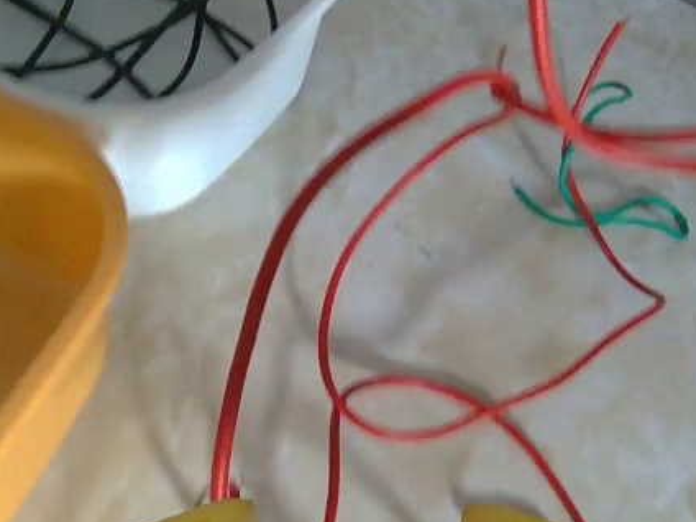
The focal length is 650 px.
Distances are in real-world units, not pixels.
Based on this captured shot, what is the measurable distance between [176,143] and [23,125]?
0.149ft

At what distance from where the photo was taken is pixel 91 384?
19.4cm

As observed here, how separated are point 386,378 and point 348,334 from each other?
22mm

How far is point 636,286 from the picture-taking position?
279 millimetres

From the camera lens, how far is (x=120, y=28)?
308 mm

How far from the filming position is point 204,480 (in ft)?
0.635

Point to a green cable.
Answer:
[614,215]

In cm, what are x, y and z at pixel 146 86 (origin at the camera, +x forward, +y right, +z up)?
(28.9, -8.8, 7.6)

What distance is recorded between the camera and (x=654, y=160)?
33.6cm

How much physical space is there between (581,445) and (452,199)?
118 mm

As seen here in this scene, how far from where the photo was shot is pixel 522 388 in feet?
0.775

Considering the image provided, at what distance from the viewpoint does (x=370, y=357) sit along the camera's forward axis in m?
0.232

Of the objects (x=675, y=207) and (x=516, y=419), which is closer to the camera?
(x=516, y=419)

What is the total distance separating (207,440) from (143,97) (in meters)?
0.158

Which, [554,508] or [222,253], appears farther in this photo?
[222,253]

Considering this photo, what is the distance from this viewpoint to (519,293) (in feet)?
0.865

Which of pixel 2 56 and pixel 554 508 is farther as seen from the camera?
pixel 2 56

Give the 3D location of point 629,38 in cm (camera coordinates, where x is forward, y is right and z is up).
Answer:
(40.6, 17.5, 13.8)
